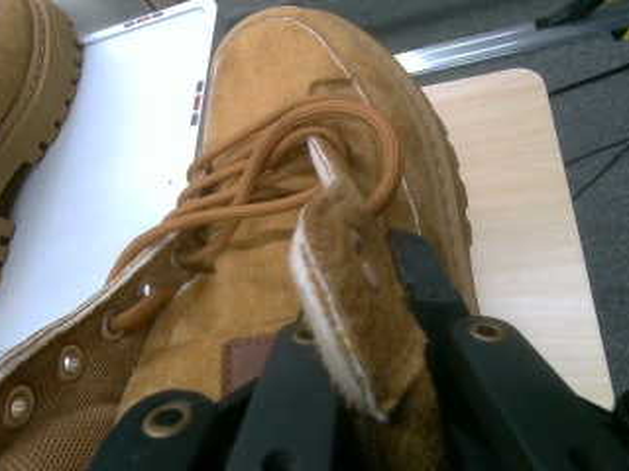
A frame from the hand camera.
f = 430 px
the spot at [10, 275] depth estimate: 28 cm
the spot at [278, 161] depth estimate: 16 cm
the spot at [447, 375] depth estimate: 7 cm
